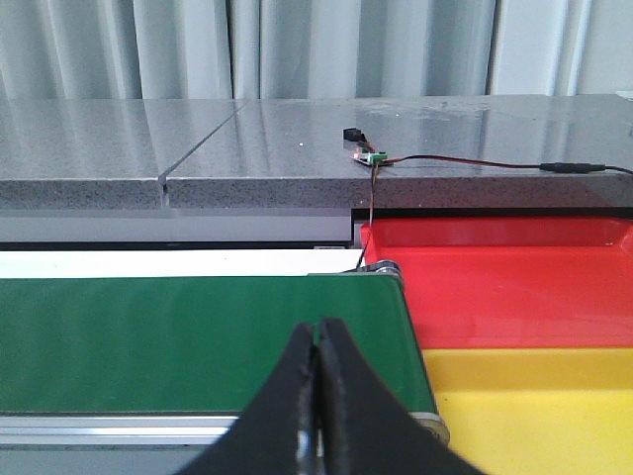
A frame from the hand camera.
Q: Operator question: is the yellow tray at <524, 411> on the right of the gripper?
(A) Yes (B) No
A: A
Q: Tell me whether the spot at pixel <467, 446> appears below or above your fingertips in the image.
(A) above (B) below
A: B
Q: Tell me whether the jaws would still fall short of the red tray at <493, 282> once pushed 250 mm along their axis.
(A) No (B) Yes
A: B
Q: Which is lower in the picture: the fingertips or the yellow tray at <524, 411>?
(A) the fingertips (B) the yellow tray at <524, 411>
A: B
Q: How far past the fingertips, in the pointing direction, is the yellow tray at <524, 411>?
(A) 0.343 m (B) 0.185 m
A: B
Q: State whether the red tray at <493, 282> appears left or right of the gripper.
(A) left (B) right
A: B
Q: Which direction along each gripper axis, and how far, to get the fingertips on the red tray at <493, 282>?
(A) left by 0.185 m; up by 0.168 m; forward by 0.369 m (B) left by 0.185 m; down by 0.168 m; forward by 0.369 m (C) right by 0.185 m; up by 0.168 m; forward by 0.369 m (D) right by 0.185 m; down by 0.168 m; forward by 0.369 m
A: D
